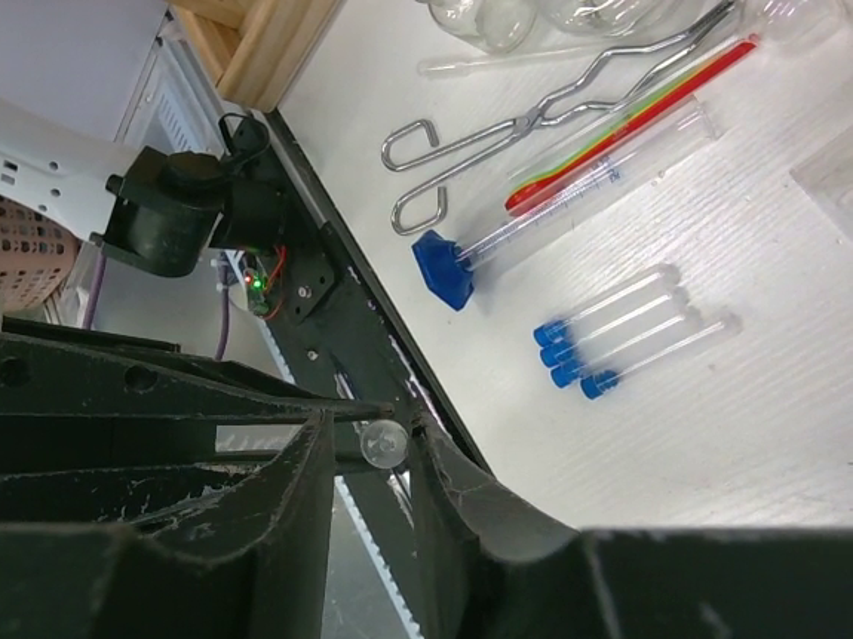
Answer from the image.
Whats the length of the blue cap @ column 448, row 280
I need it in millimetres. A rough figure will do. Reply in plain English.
Best guess, 51 millimeters.

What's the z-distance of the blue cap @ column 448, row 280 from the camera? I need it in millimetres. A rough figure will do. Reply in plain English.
Estimated at 359 millimeters.

